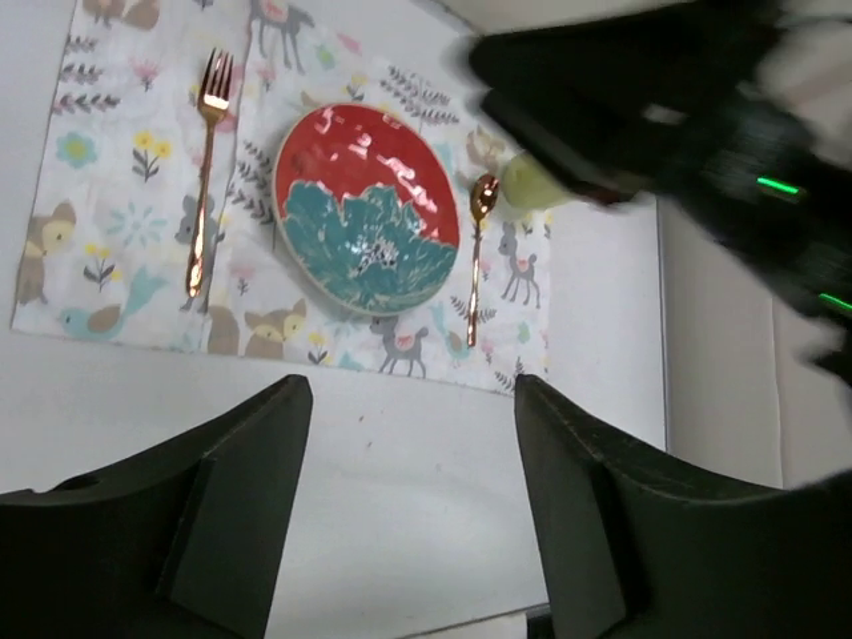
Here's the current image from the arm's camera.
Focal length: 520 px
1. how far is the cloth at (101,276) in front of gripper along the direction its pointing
7.5 in
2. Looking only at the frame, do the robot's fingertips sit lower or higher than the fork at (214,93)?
lower
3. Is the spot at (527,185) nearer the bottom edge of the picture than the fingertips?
no
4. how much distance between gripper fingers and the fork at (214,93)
16.2 in
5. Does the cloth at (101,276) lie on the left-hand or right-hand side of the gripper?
left
